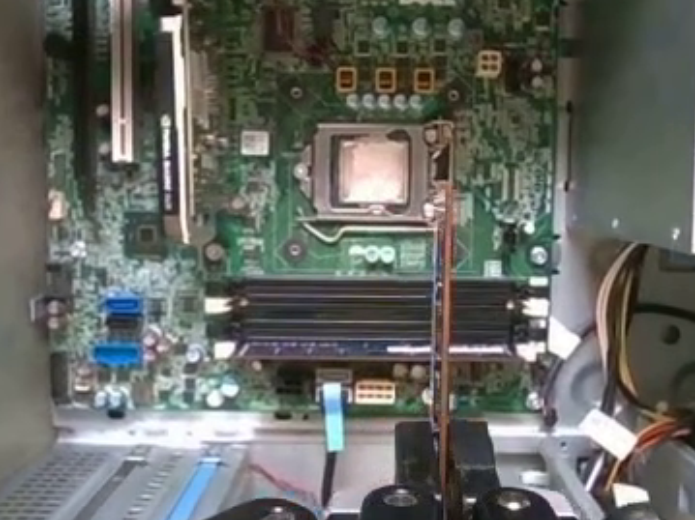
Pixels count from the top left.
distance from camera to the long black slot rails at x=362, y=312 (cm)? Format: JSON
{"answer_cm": 36.9}
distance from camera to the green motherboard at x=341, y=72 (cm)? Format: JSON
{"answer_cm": 35.9}
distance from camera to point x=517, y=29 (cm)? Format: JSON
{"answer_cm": 36.1}
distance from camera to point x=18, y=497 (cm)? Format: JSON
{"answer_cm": 32.4}
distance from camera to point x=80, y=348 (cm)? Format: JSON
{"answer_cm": 38.1}
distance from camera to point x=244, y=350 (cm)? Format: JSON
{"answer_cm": 35.9}
